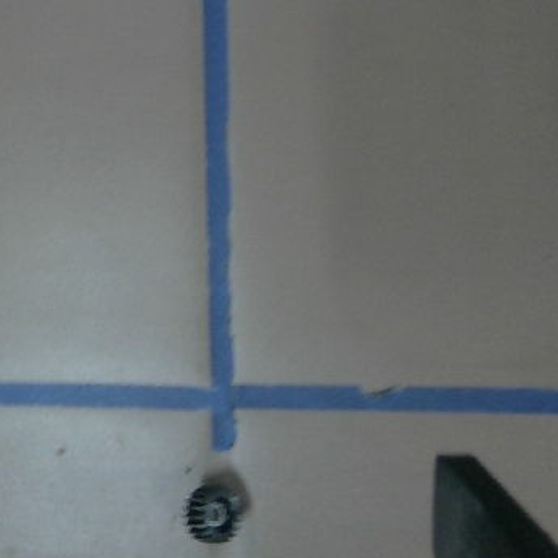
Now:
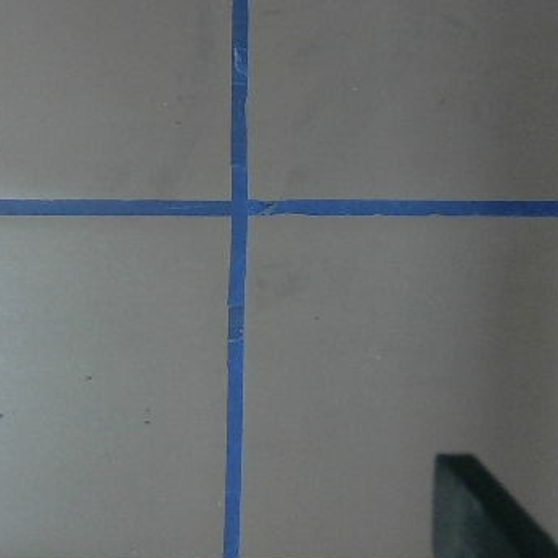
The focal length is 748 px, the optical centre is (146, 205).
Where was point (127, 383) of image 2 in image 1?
out of view
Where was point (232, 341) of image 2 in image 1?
out of view
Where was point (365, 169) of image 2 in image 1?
out of view
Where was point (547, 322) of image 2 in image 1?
out of view
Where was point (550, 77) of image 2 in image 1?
out of view
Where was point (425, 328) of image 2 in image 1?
out of view
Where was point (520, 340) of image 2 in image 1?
out of view
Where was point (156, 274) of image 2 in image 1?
out of view
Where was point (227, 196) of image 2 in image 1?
out of view
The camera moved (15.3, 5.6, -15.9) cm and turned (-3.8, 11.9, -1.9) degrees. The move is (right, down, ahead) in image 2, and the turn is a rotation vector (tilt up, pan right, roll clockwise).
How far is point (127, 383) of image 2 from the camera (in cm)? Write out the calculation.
Match in image 1: out of view, so can't triangulate
Depth ≈ 48.1 cm
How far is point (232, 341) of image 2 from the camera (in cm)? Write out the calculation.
Match in image 1: out of view, so can't triangulate
Depth ≈ 47.8 cm
